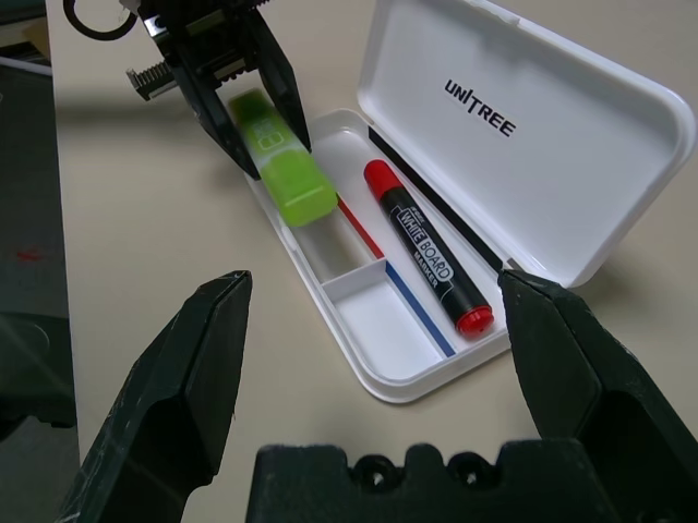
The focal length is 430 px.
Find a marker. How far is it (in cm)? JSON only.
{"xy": [461, 299], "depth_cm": 18.7}
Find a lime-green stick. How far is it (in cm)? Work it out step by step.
Location: (301, 191)
Opposite edges: (258, 169), (302, 144)
Span in pixels = √((302 − 258)² + (169 − 144)²) = 51 px
Actual span ≈ 2.5 cm
Depth = focal length × actual span ÷ span in pixels = 430 × 2.5 ÷ 51 = 21.1 cm
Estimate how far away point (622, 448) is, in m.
0.075
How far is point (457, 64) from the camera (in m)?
0.221
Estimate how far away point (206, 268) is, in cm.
22.6
